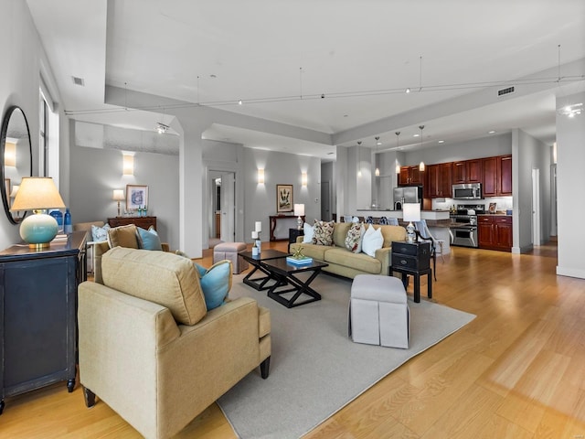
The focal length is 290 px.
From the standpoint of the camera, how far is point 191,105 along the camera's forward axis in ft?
19.1

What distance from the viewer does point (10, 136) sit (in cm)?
219

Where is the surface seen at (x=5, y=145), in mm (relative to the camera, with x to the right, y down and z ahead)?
(-2109, -540, 2109)

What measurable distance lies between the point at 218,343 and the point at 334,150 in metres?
8.28

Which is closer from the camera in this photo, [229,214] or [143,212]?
[143,212]

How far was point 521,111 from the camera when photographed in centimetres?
547

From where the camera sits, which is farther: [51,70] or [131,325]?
[51,70]

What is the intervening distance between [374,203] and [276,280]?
6.23 meters

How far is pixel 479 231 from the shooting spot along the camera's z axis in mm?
7637

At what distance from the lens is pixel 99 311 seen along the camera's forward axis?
1.58 metres

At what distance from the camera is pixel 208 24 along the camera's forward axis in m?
3.38

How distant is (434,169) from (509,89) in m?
4.16

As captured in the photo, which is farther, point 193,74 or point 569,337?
point 193,74

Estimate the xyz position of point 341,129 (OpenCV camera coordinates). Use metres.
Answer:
(1.36, -2.51, 8.02)

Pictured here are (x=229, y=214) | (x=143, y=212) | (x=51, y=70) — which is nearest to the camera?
(x=51, y=70)

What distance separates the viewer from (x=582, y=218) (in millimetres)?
4551

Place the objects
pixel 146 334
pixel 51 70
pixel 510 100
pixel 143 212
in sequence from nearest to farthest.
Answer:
1. pixel 146 334
2. pixel 51 70
3. pixel 510 100
4. pixel 143 212

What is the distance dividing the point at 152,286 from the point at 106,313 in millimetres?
302

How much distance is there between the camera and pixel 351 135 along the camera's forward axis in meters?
7.92

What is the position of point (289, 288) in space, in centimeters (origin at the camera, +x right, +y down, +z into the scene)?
(-5, 98, 408)

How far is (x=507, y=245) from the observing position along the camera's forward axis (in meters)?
7.10

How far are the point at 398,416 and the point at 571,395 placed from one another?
1195 millimetres

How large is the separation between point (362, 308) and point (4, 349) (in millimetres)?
2437
